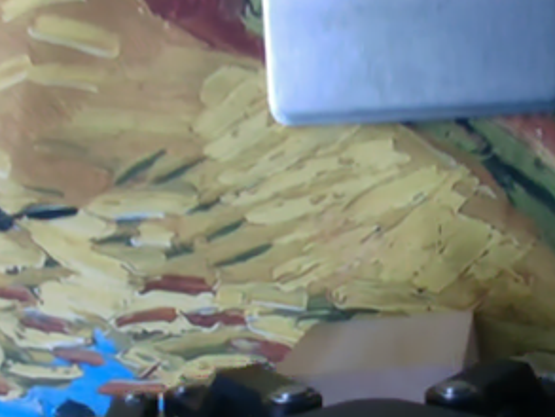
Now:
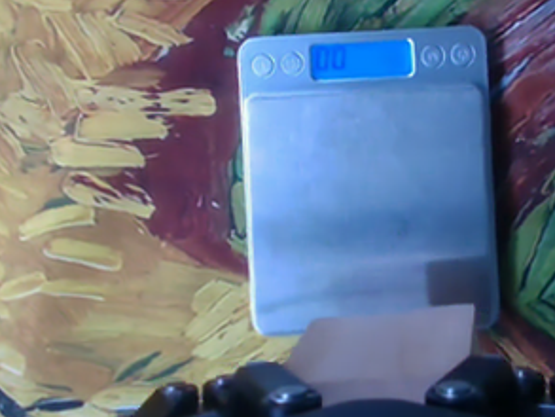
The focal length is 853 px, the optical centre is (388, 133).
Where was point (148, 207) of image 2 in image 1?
out of view
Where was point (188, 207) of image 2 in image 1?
out of view
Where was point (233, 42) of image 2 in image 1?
out of view
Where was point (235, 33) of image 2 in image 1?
out of view
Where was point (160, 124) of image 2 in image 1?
out of view
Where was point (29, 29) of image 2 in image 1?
out of view
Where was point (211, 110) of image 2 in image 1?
out of view
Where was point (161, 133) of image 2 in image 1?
out of view
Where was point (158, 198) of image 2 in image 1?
out of view
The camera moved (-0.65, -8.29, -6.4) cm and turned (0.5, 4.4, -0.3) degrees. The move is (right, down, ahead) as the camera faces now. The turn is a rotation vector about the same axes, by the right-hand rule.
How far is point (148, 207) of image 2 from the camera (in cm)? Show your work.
Match in image 1: out of view, so can't triangulate
Estimated depth ≈ 36.1 cm
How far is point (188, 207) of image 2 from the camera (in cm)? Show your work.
Match in image 1: out of view, so can't triangulate
Estimated depth ≈ 36.0 cm
